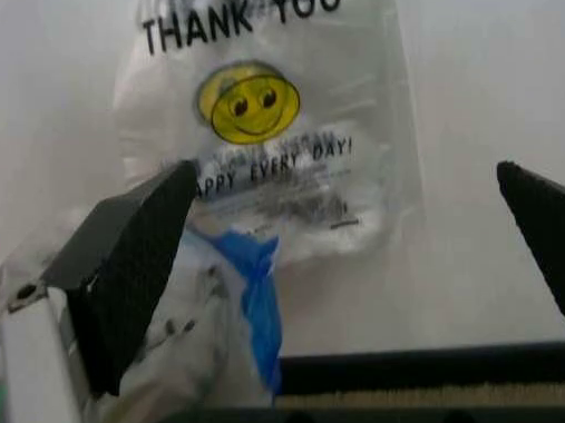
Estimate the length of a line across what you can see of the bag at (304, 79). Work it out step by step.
True span ≈ 33.8 cm
Opposite edges: (117, 79), (405, 79)
Apparent span = 405 − 117 = 288 px
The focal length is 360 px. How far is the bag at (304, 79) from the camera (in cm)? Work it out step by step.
Depth = focal length × true span / apparent span = 360 × 33.8 / 288 = 42.2 cm
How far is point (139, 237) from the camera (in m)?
0.087
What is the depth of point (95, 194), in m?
0.520
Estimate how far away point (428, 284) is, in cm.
48.8
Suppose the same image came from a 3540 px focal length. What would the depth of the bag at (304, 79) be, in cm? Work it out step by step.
Depth = focal length × true span / apparent span = 3540 × 33.8 / 288 = 415.5 cm
